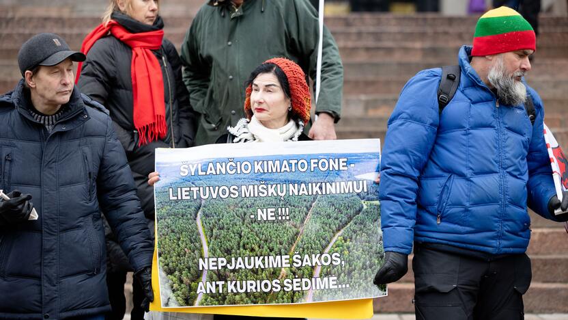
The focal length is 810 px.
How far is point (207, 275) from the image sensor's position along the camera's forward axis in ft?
12.2

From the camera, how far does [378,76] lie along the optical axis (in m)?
9.41

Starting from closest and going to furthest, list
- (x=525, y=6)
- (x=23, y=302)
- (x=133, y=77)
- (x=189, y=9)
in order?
(x=23, y=302)
(x=133, y=77)
(x=525, y=6)
(x=189, y=9)

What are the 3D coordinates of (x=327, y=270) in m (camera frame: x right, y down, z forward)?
(0.20, 0.50, 3.72)

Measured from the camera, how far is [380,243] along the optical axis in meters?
3.71

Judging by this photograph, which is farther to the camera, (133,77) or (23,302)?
(133,77)

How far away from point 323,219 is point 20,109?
4.76 feet

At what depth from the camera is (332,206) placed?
3.74 m

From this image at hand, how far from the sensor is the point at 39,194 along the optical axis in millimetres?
3566

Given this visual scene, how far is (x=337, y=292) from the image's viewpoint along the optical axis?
3.71 meters

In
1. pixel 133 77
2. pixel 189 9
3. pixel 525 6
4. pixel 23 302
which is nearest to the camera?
pixel 23 302

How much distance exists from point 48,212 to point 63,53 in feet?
2.32

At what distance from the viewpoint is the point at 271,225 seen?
3.73 m

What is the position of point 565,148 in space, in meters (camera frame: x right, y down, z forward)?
(2.61, -0.10, 7.52)

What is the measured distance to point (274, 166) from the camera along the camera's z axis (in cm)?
376

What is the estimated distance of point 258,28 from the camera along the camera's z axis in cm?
467

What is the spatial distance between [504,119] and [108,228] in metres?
2.19

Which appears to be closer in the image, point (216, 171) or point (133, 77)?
point (216, 171)

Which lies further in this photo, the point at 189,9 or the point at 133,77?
the point at 189,9

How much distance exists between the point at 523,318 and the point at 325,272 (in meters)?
0.98

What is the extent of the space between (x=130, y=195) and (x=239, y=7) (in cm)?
143

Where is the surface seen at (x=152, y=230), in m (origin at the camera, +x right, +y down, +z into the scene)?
(-0.71, 0.38, 4.42)

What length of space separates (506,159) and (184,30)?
282 inches
